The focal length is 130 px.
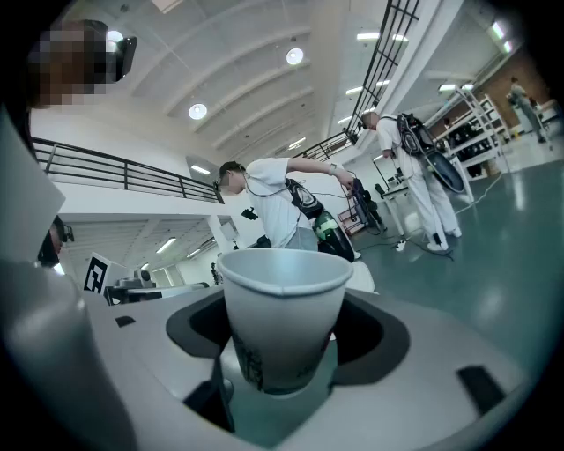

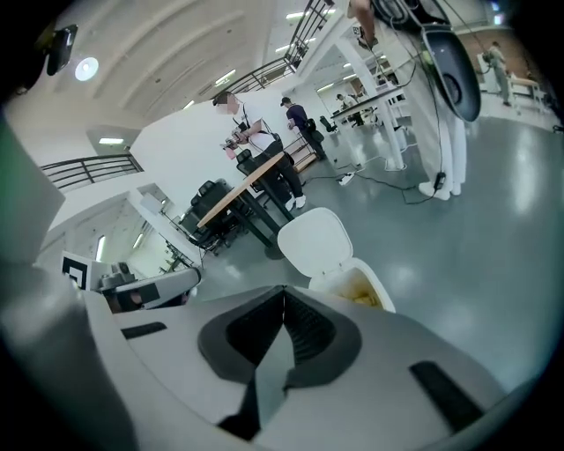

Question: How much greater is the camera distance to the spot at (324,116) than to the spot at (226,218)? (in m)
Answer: 2.35

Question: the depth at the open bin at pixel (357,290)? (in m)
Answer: 0.48

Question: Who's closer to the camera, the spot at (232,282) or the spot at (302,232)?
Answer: spot at (302,232)

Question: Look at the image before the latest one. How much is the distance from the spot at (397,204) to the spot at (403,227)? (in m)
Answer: 1.96

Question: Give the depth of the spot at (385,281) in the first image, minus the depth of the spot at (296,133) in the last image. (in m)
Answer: -1.63

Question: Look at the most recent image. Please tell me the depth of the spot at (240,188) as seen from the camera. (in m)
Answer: 0.71

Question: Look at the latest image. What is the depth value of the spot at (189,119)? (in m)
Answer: 2.20

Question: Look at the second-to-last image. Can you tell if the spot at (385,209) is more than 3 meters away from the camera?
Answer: yes

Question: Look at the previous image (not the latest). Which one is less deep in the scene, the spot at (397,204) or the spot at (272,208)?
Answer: spot at (272,208)

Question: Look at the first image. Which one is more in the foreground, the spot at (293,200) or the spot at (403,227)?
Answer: spot at (293,200)

